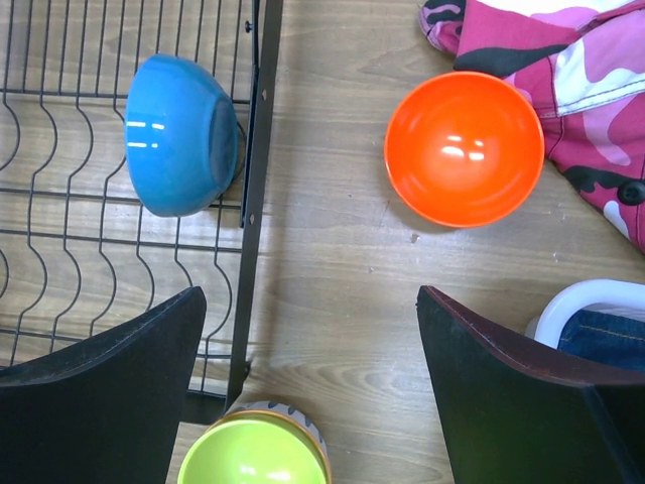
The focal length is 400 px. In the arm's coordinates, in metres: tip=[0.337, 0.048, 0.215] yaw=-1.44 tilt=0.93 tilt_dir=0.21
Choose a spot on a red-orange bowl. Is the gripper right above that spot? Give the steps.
Red-orange bowl: pixel (465, 146)
Going straight down, the gripper lands at: (342, 277)
Error right in the picture ≈ 0.099 m
Error up in the picture ≈ 0.102 m
Picture right, in the arm's axes = (cos(yaw), sin(yaw)) = (cos(-1.44), sin(-1.44)) = (0.130, -0.991)
Picture up, in the arm's axes = (-sin(yaw), cos(yaw)) = (0.991, 0.130)
Move = error right * picture right + error up * picture up = 0.099 * (0.130, -0.991) + 0.102 * (0.991, 0.130) = (0.114, -0.085) m
Target = tip + move = (0.337, 0.048) + (0.114, -0.085) = (0.451, -0.037) m
Distance to move = sqrt(0.114^2 + (-0.085)^2) = 0.142 m
Lined up (within 0.02 m)? 0.142 >= 0.02, so no
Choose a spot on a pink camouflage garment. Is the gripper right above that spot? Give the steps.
Pink camouflage garment: pixel (571, 54)
Going straight down, the gripper lands at: (342, 277)
Error right in the picture ≈ 0.161 m
Error up in the picture ≈ 0.151 m
Picture right, in the arm's axes = (cos(yaw), sin(yaw)) = (cos(-1.44), sin(-1.44)) = (0.130, -0.991)
Picture up, in the arm's axes = (-sin(yaw), cos(yaw)) = (0.991, 0.130)
Move = error right * picture right + error up * picture up = 0.161 * (0.130, -0.991) + 0.151 * (0.991, 0.130) = (0.171, -0.140) m
Target = tip + move = (0.337, 0.048) + (0.171, -0.140) = (0.508, -0.092) m
Distance to move = sqrt(0.171^2 + (-0.140)^2) = 0.221 m
Lined up (within 0.02 m)? 0.221 >= 0.02, so no
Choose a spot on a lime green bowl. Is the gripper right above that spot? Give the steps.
Lime green bowl: pixel (258, 449)
Going straight down, the gripper lands at: (342, 277)
Error right in the picture ≈ -0.064 m
Error up in the picture ≈ -0.131 m
Picture right, in the arm's axes = (cos(yaw), sin(yaw)) = (cos(-1.44), sin(-1.44)) = (0.130, -0.991)
Picture up, in the arm's axes = (-sin(yaw), cos(yaw)) = (0.991, 0.130)
Move = error right * picture right + error up * picture up = -0.064 * (0.130, -0.991) + (-0.131) * (0.991, 0.130) = (-0.138, 0.046) m
Target = tip + move = (0.337, 0.048) + (-0.138, 0.046) = (0.199, 0.094) m
Distance to move = sqrt((-0.138)^2 + 0.046^2) = 0.145 m
Lined up (within 0.02 m)? 0.145 >= 0.02, so no
